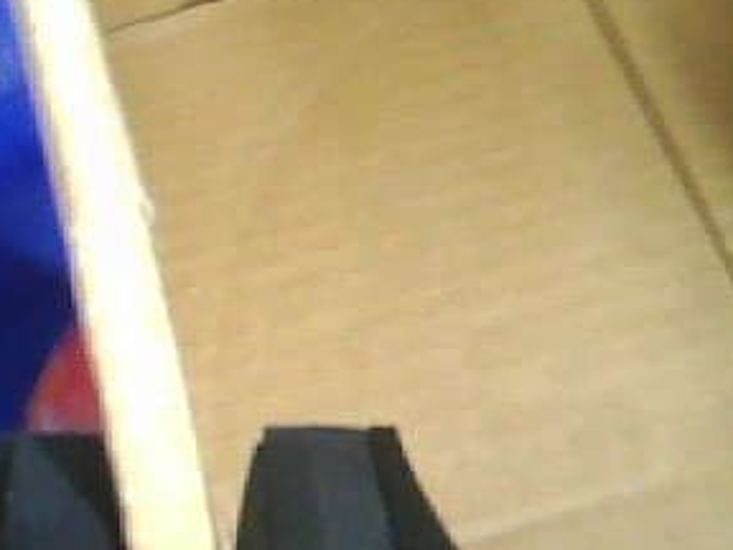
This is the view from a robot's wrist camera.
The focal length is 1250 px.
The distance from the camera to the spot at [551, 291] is 33.0 cm.
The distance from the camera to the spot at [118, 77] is 33.8 cm.
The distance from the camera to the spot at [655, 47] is 36.6 cm.
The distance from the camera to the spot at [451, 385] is 31.8 cm.
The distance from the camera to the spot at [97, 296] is 11.1 cm.
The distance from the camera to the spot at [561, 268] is 33.3 cm.
